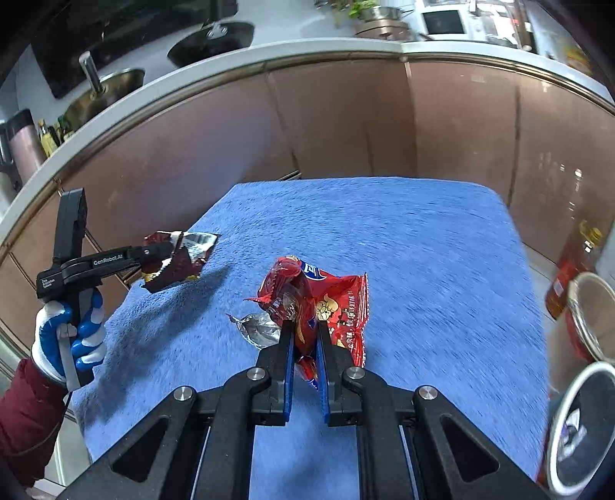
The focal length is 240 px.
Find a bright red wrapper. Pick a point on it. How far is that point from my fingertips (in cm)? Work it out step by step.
Where the fingertips would meet: at (305, 333), depth: about 12.9 cm
Bright red wrapper: at (295, 290), depth: about 11.4 cm
Forward = object depth - fingertip depth = 11.4 - 12.9 = -1.5 cm
Right of the fingertips: about -0.5 cm
Down from the fingertips: about -2.5 cm
Straight-line distance = sqrt(forward^2 + right^2 + down^2) = sqrt((-1.5)^2 + (-0.5)^2 + (-2.5)^2) = 3.0 cm
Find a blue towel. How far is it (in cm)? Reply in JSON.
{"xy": [453, 322], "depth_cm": 18.0}
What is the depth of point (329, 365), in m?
0.079
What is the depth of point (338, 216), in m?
0.344
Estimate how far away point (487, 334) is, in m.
0.159
